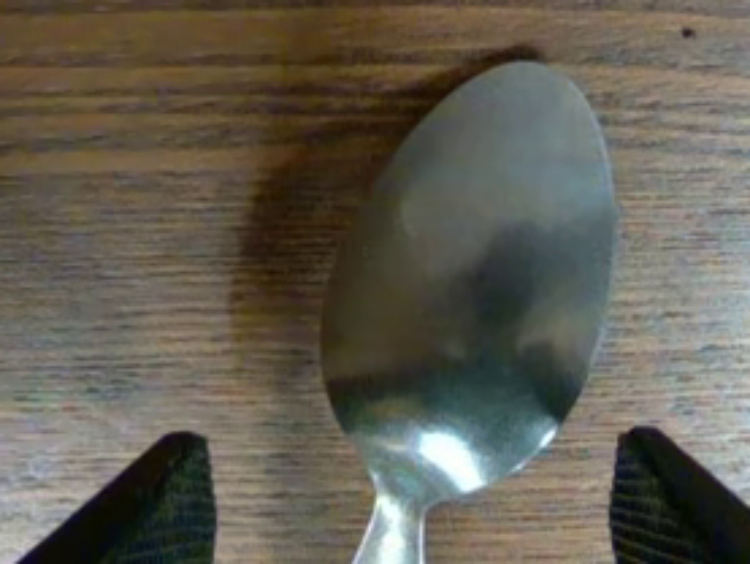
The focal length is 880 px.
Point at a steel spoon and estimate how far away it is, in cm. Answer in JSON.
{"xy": [469, 286], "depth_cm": 9.1}
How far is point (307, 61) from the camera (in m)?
0.09
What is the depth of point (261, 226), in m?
0.10
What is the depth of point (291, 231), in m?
0.10
